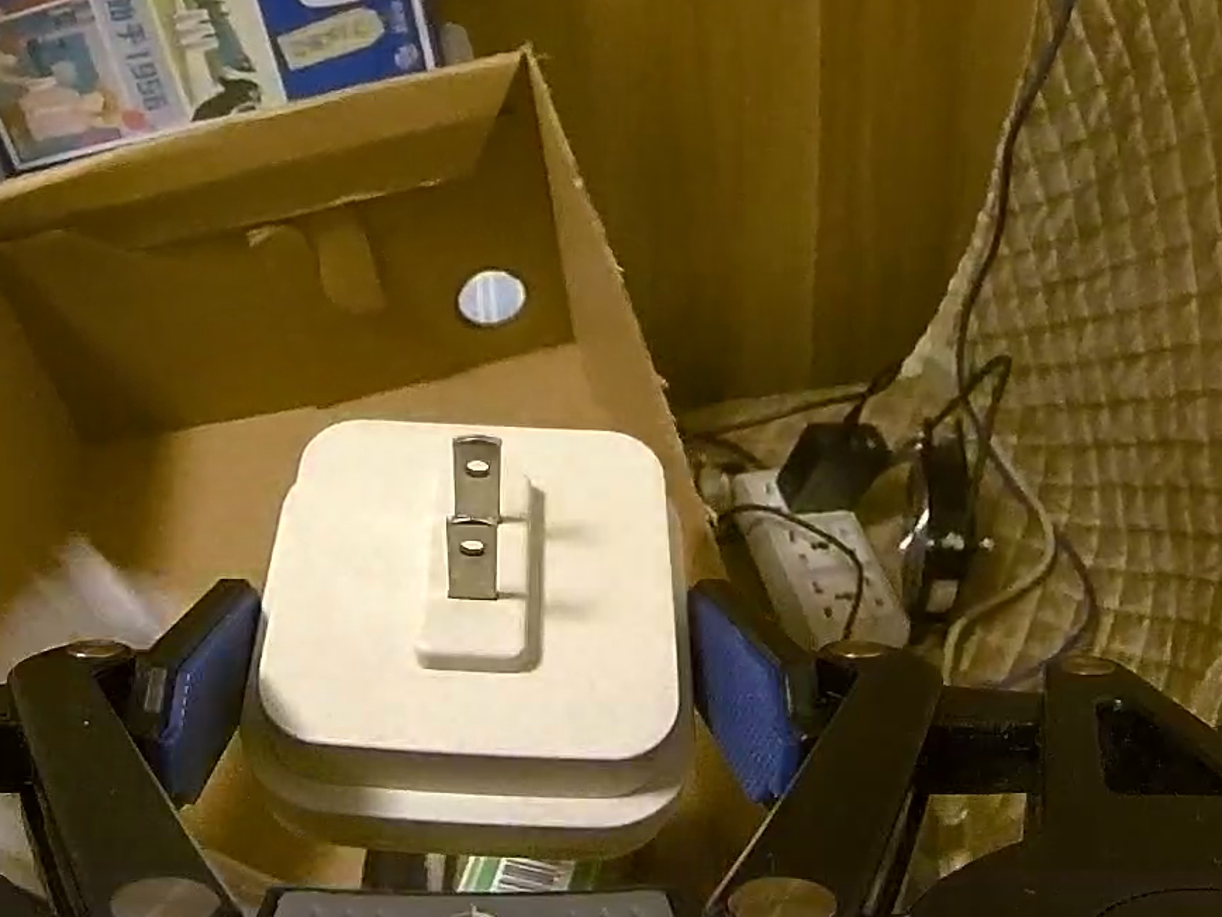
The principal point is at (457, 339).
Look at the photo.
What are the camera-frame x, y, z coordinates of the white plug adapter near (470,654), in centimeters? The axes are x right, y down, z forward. (0.0, 3.5, 11.8)
